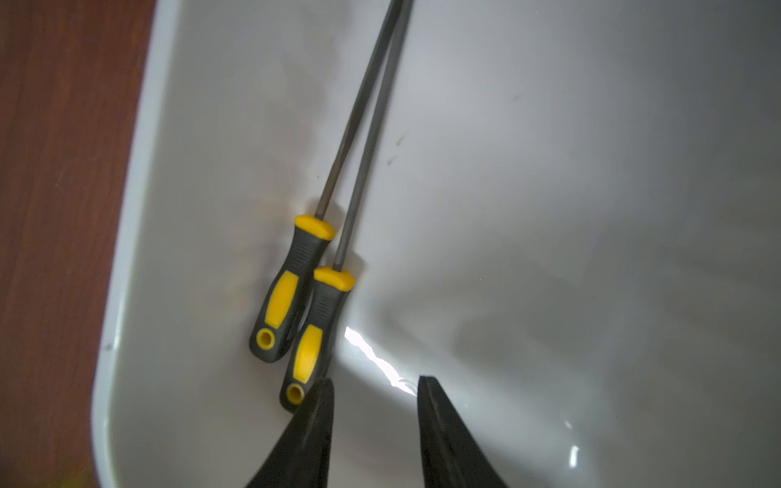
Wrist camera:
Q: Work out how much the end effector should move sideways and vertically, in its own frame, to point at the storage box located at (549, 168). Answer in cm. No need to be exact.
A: You'd move 6 cm to the right and 7 cm up.
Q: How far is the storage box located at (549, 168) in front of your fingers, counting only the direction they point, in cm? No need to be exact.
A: Around 4 cm to go.
